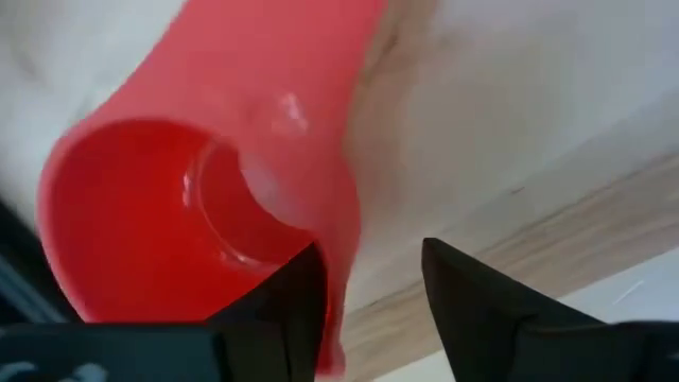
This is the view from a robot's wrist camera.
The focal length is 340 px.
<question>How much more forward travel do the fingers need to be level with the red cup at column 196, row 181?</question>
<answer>about 1.1in</answer>
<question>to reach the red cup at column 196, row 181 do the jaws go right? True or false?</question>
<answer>false</answer>
